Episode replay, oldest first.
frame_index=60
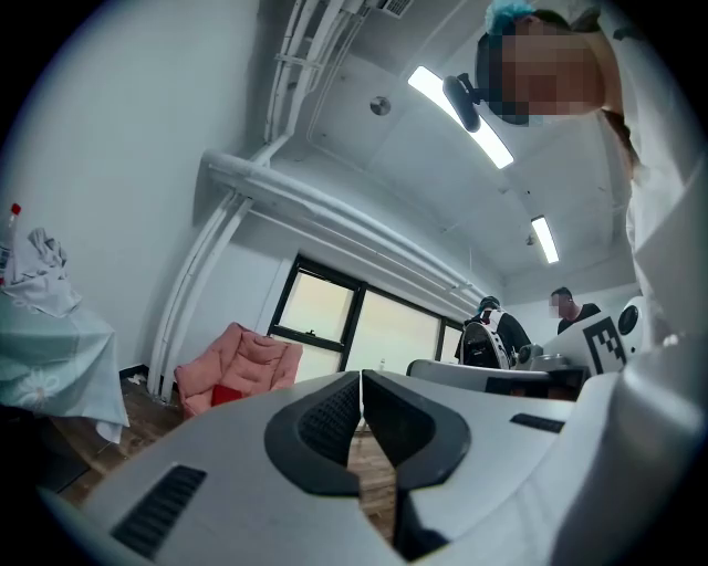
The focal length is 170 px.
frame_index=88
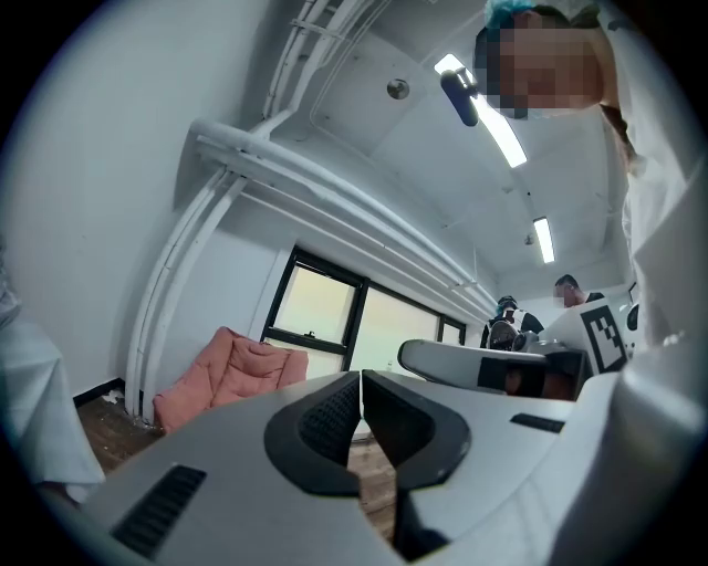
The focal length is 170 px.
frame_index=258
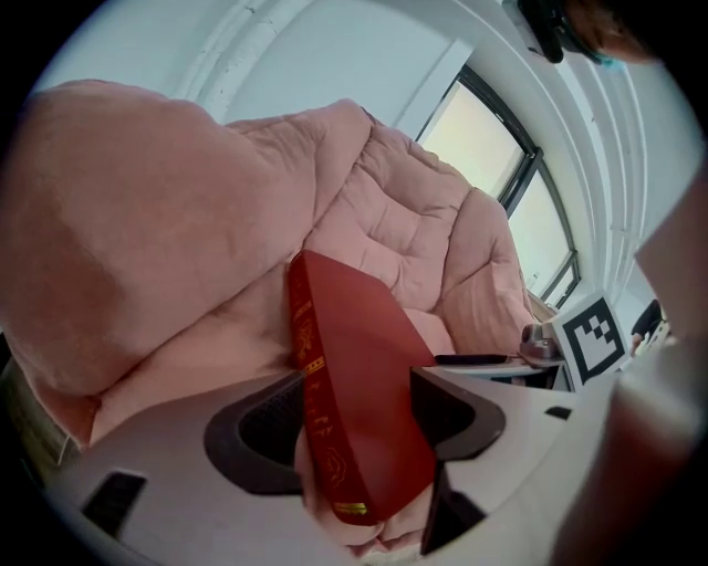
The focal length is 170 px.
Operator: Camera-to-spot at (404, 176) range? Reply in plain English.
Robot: Its depth is about 39.4 cm.
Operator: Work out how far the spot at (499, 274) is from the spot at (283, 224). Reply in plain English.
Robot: ~42.1 cm
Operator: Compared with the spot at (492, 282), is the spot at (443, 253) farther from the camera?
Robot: yes
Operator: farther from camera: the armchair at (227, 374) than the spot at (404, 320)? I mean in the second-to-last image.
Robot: no
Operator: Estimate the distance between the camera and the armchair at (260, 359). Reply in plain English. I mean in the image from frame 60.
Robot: 109.3 cm from the camera.
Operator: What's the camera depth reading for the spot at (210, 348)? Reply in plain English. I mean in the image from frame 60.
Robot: The camera is 86.2 cm from the spot at (210, 348).
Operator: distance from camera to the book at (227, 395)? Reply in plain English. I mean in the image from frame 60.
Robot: I'd estimate 74.1 cm.
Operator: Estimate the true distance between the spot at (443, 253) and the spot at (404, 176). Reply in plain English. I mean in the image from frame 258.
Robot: My estimate is 23.6 cm.
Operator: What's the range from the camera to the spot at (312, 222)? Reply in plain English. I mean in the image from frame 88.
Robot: Roughly 151.4 cm from the viewpoint.
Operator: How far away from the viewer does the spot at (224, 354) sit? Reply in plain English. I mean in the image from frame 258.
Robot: Depth: 9.9 cm.
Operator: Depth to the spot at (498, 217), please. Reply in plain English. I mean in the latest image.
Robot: It's 38.6 cm away.
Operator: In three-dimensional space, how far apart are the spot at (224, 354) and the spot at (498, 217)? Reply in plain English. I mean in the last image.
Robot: About 64.9 cm.
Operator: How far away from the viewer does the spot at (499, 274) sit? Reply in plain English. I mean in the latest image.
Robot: The spot at (499, 274) sits about 30.0 cm away.
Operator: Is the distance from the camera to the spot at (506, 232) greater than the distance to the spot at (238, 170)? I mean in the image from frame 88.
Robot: yes
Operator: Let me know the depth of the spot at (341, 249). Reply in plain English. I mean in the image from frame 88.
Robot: About 162.4 cm.
